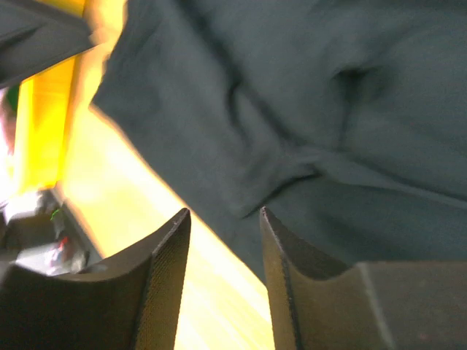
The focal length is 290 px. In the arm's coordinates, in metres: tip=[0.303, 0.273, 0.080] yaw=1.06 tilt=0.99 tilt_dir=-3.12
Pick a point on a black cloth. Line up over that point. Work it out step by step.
Black cloth: at (317, 111)
Where the gripper would land: (281, 200)
Error right in the picture ≈ 0.025 m
Error up in the picture ≈ 0.058 m
Picture right, in the arm's axes = (cos(yaw), sin(yaw)) = (cos(1.06), sin(1.06)) = (0.489, 0.872)
Picture up, in the arm's axes = (-sin(yaw), cos(yaw)) = (-0.872, 0.489)
Move = error right × picture right + error up × picture up = 0.025 × (0.489, 0.872) + 0.058 × (-0.872, 0.489) = (-0.038, 0.050) m
Target = tip + move = (0.303, 0.273) + (-0.038, 0.050) = (0.265, 0.323) m
Length of the move = √((-0.038)² + 0.050²) = 0.063 m
Lined up before the move (within 0.02 m)? 0.063 ≥ 0.02, so no
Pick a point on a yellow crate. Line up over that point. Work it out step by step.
Yellow crate: at (44, 98)
Where the gripper would land: (281, 200)
Error right in the picture ≈ -0.346 m
Error up in the picture ≈ 0.112 m
Picture right, in the arm's axes = (cos(yaw), sin(yaw)) = (cos(1.06), sin(1.06)) = (0.489, 0.872)
Picture up, in the arm's axes = (-sin(yaw), cos(yaw)) = (-0.872, 0.489)
Move = error right × picture right + error up × picture up = -0.346 × (0.489, 0.872) + 0.112 × (-0.872, 0.489) = (-0.267, -0.247) m
Target = tip + move = (0.303, 0.273) + (-0.267, -0.247) = (0.036, 0.026) m
Length of the move = √((-0.267)² + (-0.247)²) = 0.364 m
Lined up before the move (within 0.02 m)? 0.364 ≥ 0.02, so no
